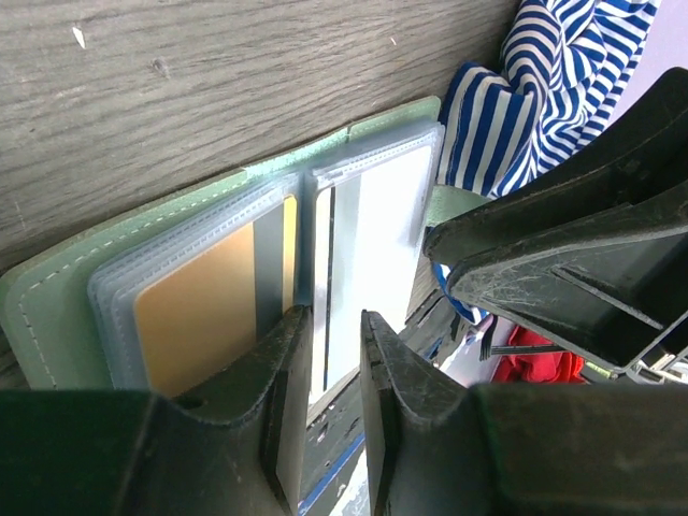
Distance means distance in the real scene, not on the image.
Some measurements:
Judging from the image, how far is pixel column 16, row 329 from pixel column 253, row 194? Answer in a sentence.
The 3D distance between pixel column 16, row 329 and pixel column 253, row 194 comes to 5.5 centimetres.

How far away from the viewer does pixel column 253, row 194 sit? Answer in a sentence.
The distance between the lens and pixel column 253, row 194 is 11.1 centimetres.

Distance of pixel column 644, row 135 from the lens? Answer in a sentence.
The z-distance from the camera to pixel column 644, row 135 is 17.2 centimetres.

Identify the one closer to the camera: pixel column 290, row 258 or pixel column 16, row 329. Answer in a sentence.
Of pixel column 290, row 258 and pixel column 16, row 329, the camera is closer to pixel column 16, row 329.

